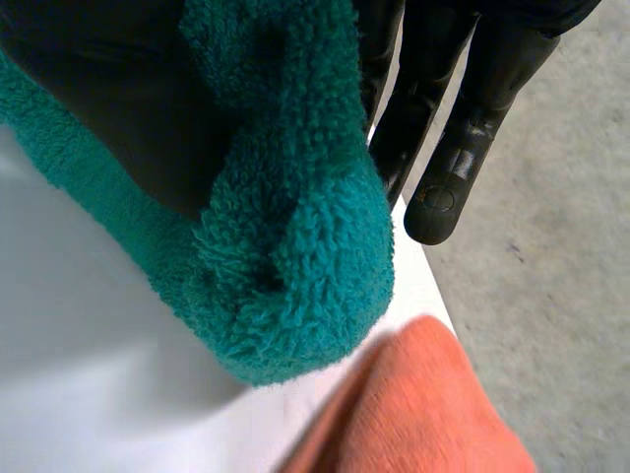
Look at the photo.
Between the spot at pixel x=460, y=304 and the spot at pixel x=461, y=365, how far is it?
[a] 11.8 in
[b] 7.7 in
[a]

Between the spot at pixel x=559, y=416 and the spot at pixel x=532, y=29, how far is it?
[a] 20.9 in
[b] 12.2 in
[a]

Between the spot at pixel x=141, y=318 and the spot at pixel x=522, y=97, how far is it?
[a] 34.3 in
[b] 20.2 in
[b]

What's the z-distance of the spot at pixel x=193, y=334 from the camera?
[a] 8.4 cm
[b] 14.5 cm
[b]

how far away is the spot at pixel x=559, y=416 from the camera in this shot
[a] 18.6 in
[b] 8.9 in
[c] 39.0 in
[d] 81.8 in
[a]

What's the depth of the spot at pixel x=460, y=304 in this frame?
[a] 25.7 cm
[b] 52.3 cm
[b]

